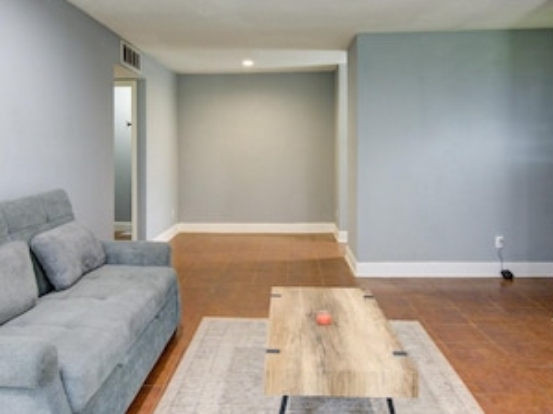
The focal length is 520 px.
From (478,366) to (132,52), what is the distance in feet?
14.6

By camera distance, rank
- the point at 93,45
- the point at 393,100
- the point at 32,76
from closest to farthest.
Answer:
the point at 32,76 < the point at 93,45 < the point at 393,100

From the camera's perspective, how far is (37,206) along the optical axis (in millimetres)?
3199

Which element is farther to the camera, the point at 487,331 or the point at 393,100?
the point at 393,100

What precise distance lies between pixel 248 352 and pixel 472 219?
9.78 feet

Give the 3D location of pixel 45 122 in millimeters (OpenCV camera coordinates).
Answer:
(-1658, -610, 3565)

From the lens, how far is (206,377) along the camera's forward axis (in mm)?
3015

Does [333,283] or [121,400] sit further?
[333,283]

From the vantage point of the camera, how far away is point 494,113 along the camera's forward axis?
517 centimetres

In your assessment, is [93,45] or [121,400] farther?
[93,45]

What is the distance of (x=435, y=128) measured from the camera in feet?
17.1

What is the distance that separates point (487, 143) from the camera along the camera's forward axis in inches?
205

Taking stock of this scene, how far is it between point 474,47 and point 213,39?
8.63ft

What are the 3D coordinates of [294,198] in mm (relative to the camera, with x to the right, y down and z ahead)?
(263, -166, 7923)

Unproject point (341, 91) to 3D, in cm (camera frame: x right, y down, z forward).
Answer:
(89, -164, 710)

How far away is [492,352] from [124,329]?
2.34 metres

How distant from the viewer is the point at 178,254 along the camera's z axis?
638 centimetres

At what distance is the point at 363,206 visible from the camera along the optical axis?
531cm

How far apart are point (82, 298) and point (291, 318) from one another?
1120 millimetres

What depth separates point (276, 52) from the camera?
6.04 meters

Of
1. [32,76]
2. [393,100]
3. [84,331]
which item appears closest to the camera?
[84,331]

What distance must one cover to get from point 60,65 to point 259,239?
416 cm

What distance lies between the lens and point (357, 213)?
5372 mm
